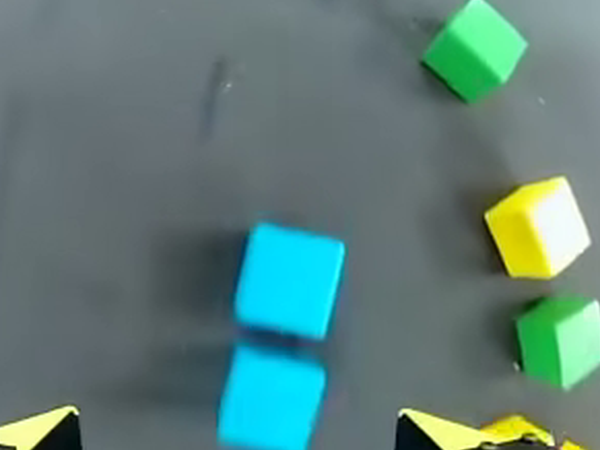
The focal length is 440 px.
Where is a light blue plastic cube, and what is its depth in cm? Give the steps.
Position in the image: (287, 287)
Endpoints: (278, 330), (300, 231)
Size in pixels = √((300 − 278)² + (330 − 231)²) = 101 px
True size ≈ 3.2 cm
Depth = focal length × true size / size in pixels = 440 × 3.2 / 101 = 13.9 cm
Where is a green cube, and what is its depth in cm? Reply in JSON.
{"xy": [475, 52], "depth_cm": 13.6}
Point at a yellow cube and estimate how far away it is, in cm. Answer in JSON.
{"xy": [539, 228], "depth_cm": 13.5}
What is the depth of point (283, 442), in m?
0.137
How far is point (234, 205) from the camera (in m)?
0.165
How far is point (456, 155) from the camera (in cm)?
16.5
